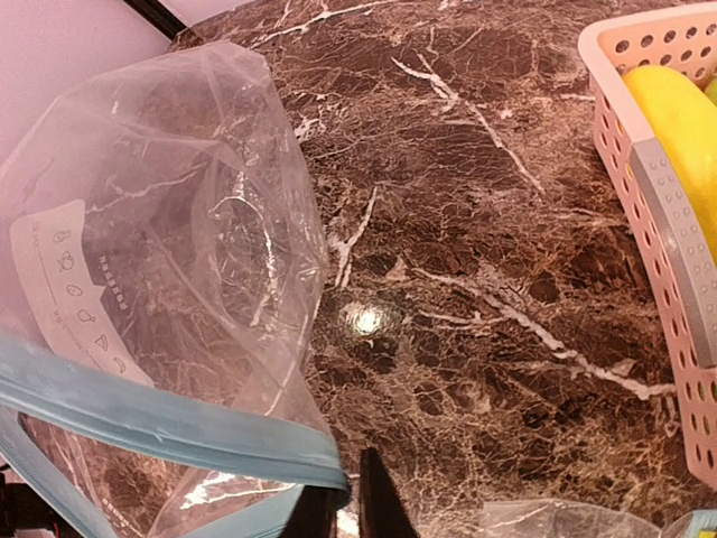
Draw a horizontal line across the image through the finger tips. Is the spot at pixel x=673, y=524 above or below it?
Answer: below
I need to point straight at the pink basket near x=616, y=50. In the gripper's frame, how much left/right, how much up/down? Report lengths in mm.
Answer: 124mm to the right, 124mm up
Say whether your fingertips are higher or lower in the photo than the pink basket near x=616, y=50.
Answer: lower
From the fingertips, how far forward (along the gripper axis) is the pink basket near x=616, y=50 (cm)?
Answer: 9.8cm
